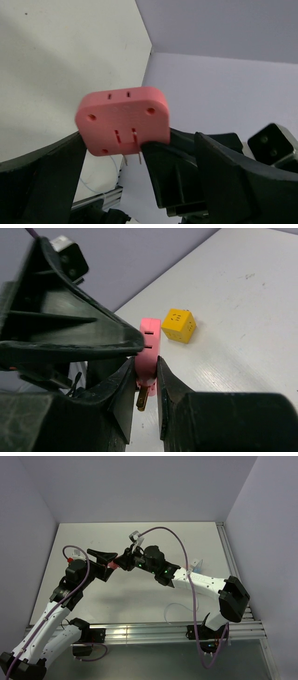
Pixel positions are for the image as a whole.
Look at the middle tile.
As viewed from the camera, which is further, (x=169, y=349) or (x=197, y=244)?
(x=197, y=244)

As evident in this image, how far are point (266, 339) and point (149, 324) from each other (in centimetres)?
33.8

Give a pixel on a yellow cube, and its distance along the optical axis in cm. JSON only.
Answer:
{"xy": [178, 325], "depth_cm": 42.6}

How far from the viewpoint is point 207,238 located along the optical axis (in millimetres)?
661

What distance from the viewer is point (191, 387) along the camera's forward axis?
1.311 feet

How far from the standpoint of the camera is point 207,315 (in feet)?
1.573

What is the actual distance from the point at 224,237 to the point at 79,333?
2.177ft

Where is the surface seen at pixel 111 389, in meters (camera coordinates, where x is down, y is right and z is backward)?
(0.023, -0.019, -0.083)

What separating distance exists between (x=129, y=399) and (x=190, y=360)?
0.378m

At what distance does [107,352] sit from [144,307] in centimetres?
50.7

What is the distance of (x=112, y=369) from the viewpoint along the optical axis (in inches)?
8.03

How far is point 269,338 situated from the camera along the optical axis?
38.0 cm

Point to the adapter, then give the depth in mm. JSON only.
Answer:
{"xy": [149, 345], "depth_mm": 137}

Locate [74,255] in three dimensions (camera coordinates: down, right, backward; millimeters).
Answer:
(-95, -90, -206)

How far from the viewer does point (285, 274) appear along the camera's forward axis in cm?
44.2

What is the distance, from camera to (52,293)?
5.07 inches

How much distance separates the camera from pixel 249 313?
43.0cm

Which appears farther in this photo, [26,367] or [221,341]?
[221,341]

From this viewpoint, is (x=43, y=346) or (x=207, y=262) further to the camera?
(x=207, y=262)

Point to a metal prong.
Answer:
(142, 400)
